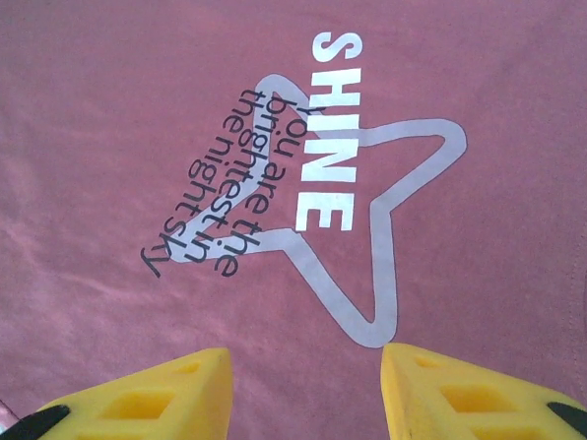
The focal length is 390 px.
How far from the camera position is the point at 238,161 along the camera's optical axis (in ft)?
0.800

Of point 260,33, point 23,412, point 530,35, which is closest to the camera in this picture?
point 23,412

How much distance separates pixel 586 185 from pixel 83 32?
0.374 meters

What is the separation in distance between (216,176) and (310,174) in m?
0.060

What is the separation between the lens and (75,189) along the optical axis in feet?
0.860

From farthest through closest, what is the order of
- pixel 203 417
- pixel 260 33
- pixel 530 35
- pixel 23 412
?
pixel 260 33, pixel 530 35, pixel 23 412, pixel 203 417

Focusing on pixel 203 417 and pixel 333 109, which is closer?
pixel 203 417

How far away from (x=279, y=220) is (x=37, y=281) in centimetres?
15.5

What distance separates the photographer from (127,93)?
284 millimetres

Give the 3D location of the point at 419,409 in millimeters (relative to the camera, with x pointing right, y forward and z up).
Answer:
(22, 66, -33)

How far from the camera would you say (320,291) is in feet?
0.671

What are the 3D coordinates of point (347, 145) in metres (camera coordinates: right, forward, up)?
(0.033, 0.232, 0.045)

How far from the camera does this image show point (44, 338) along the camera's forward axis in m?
0.225

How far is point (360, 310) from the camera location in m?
0.198

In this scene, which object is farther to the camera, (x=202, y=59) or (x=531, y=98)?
(x=202, y=59)

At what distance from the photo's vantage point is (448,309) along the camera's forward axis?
0.189 metres

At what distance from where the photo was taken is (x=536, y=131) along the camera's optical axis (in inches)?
8.32

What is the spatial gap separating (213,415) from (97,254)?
0.190 m

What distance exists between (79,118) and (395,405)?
0.964ft

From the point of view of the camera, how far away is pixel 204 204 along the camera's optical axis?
9.37 inches

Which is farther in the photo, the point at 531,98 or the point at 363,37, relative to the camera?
the point at 363,37

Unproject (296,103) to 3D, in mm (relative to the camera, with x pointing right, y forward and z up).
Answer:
(2, 250, 76)
